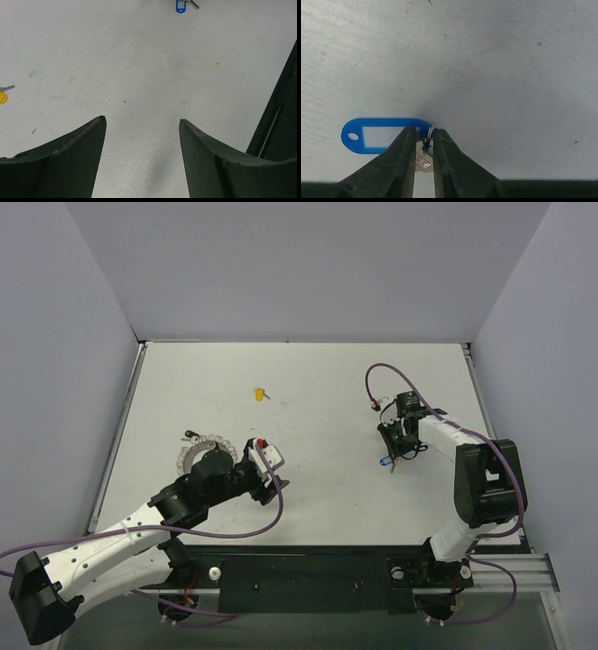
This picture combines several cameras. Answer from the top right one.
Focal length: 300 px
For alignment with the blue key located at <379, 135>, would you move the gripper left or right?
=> left
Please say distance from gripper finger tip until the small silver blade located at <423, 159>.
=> approximately 0.020 meters
